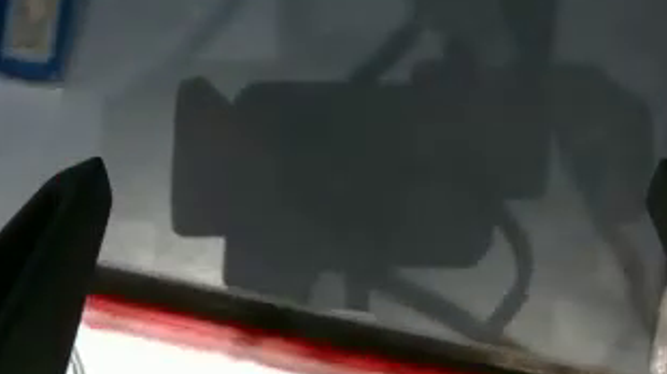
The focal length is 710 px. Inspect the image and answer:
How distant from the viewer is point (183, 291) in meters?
0.184

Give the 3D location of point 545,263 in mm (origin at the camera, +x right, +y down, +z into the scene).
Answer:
(55, 20, 182)

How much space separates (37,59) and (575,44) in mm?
129

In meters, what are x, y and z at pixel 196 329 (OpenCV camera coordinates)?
(-0.035, 0.038, 0.184)

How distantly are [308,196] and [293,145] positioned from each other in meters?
0.014

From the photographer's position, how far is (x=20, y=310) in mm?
92

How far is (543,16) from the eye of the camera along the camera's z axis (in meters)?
0.179

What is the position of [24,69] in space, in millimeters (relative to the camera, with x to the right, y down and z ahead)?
(-67, -25, 154)

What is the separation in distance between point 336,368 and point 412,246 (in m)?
0.038

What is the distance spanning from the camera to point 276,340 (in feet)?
0.605

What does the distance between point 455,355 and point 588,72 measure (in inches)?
3.18

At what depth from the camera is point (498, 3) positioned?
0.587ft

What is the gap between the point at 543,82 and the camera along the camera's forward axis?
0.591 ft

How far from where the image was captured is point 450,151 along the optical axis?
7.12 inches

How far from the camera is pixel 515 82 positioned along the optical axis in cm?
18.0

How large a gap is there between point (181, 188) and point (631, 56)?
0.119 m

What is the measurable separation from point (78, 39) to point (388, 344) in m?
0.111

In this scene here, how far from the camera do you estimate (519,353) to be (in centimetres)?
18.4
